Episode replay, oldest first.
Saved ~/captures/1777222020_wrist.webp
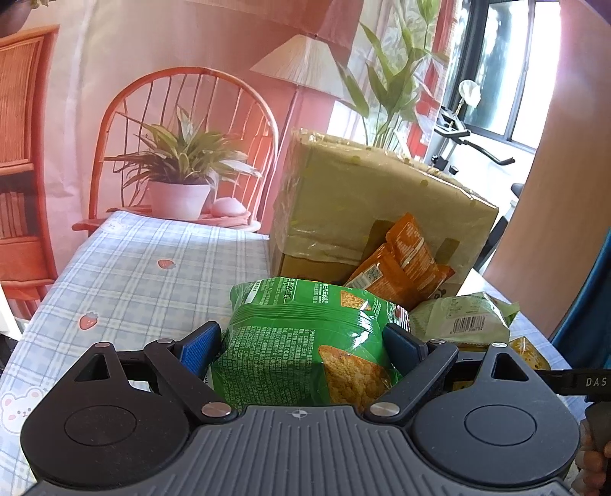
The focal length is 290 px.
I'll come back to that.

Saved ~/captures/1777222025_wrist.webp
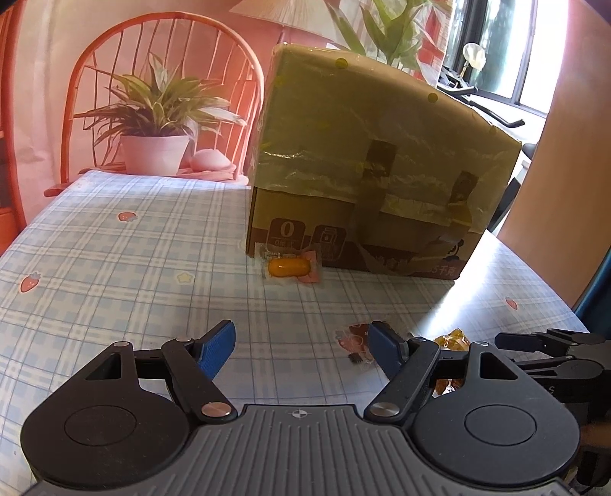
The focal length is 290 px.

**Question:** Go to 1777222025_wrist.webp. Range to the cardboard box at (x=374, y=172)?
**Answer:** I'd estimate 10.0 inches.

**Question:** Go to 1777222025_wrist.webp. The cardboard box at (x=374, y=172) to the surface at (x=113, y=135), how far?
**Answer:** About 18.7 inches apart.

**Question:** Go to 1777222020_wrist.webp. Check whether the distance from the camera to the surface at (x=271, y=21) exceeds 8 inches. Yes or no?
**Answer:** Yes

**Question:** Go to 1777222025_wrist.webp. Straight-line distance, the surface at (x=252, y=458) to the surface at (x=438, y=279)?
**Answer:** About 14.5 inches apart.

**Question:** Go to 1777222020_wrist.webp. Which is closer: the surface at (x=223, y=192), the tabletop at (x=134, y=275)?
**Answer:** The tabletop at (x=134, y=275) is in front.

